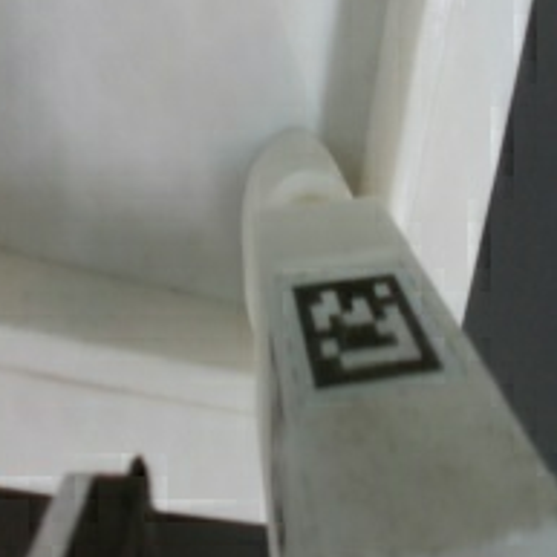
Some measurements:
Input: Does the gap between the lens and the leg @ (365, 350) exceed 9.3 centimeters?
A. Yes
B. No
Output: B
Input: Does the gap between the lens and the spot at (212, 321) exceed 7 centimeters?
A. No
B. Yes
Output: B
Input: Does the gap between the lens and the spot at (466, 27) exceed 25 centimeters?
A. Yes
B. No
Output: B
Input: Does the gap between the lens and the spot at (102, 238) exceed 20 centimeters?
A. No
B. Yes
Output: A
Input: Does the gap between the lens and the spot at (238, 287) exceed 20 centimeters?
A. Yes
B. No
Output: B
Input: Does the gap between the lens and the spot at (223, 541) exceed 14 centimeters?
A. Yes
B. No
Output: A
